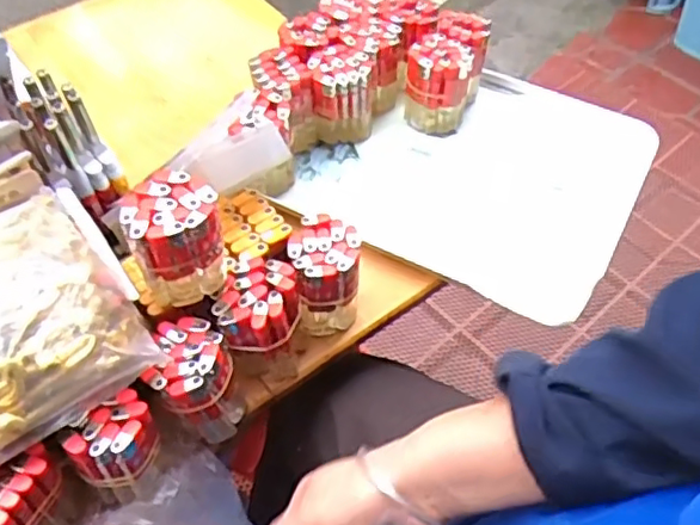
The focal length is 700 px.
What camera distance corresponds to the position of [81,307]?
1.394ft

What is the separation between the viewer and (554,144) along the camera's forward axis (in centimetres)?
67.5

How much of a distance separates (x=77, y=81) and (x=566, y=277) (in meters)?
0.531

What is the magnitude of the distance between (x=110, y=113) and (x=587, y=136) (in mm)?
471

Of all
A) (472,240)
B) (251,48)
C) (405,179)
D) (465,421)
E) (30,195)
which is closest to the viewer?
(465,421)

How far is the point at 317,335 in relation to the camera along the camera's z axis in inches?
21.93

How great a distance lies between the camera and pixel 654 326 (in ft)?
1.157

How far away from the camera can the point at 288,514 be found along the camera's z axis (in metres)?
0.407

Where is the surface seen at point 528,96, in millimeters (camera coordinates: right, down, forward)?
(180, -168, 706)

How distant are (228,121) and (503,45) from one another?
1.130 metres

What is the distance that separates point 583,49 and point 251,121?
1253 millimetres

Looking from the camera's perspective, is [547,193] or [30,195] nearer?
[30,195]

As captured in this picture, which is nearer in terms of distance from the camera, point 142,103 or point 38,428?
point 38,428

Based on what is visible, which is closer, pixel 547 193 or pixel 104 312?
pixel 104 312

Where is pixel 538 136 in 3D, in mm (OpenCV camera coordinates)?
(184, -124, 685)

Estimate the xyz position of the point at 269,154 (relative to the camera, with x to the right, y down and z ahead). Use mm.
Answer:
(-63, -84, 542)

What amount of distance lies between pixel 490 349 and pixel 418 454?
0.803 m

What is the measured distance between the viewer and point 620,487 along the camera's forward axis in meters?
0.340

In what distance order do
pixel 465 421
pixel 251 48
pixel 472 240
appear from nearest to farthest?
pixel 465 421 → pixel 472 240 → pixel 251 48

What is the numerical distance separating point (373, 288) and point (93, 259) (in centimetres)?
23.4

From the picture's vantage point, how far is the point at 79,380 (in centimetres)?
41.3

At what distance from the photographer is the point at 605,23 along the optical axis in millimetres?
1725

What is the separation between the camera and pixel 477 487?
0.379 m
